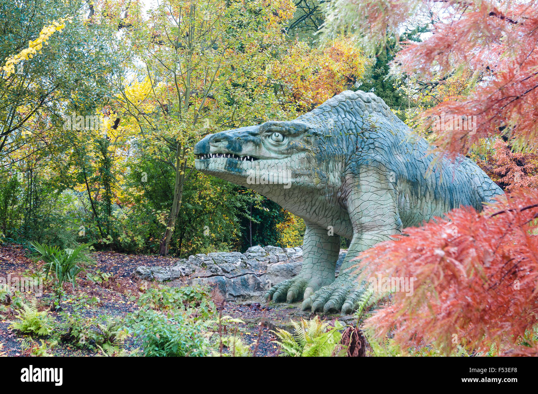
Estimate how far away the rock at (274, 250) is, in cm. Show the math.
Opposite edges: (264, 250), (283, 249)
Real span: about 35.1 cm
Apparent span = sqrt((283 - 264)^2 + (250 - 249)^2) = 19 px
Focal length: about 440 px
Depth = focal length * real span / apparent span = 440 * 35.1 / 19 = 812.8 cm
